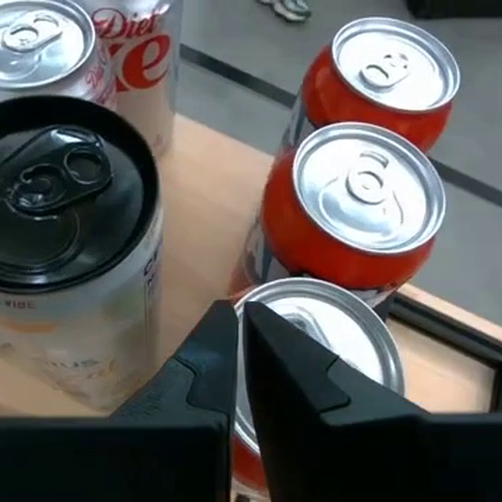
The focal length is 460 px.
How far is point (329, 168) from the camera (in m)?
0.16
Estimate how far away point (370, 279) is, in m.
0.15
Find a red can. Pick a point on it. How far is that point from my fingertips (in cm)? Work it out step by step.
Where the fingertips would meet: pixel (249, 324), depth ≈ 10.9 cm
Red can: pixel (382, 75), depth ≈ 18.3 cm
Ahead = object depth - fingertip depth = 18.3 - 10.9 = 7.4 cm
Right of the fingertips ≈ 6.1 cm
Down from the fingertips ≈ -8.8 cm
Straight-line distance = √(ahead² + right² + down²) = √(7.4² + 6.1² + (-8.8)²) = 13.0 cm
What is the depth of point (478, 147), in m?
1.68
